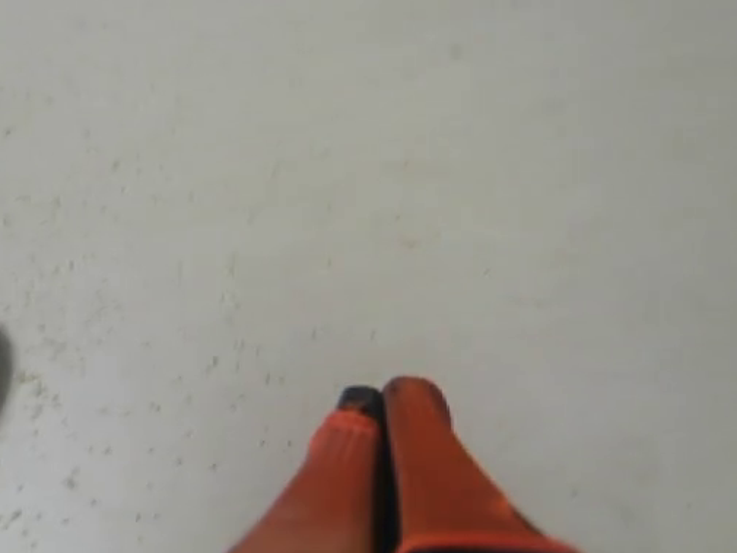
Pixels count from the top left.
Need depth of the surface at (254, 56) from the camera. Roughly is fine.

Estimated at 0.37 m.

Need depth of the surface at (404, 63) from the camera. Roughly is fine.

Estimated at 0.35 m.

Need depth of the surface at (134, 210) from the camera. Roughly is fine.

Estimated at 0.35 m.

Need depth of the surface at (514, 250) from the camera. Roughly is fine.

Estimated at 0.30 m.

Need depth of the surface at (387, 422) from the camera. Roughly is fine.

Estimated at 0.10 m.

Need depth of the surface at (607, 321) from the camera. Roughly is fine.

Estimated at 0.29 m.

